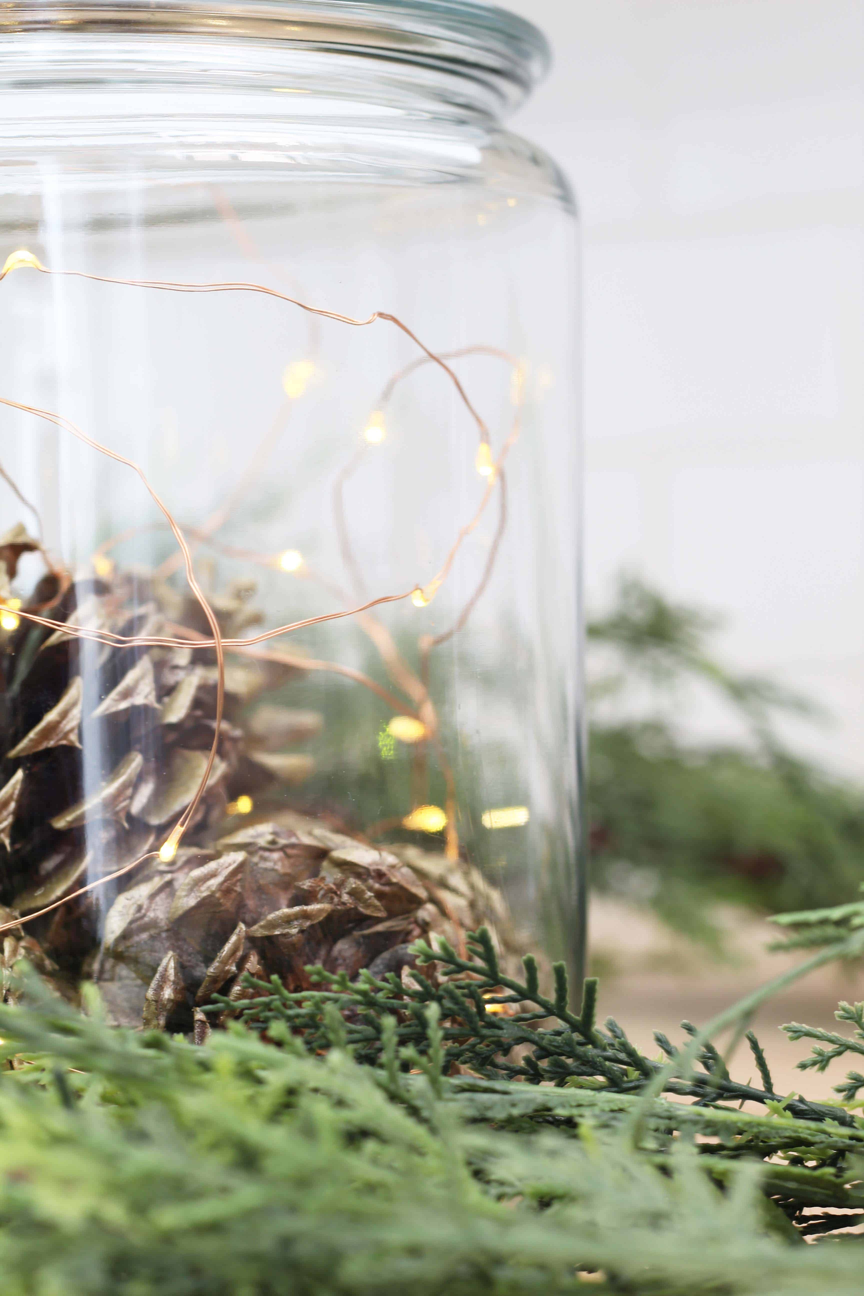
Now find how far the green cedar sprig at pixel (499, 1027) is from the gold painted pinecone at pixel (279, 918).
about 6.0 centimetres
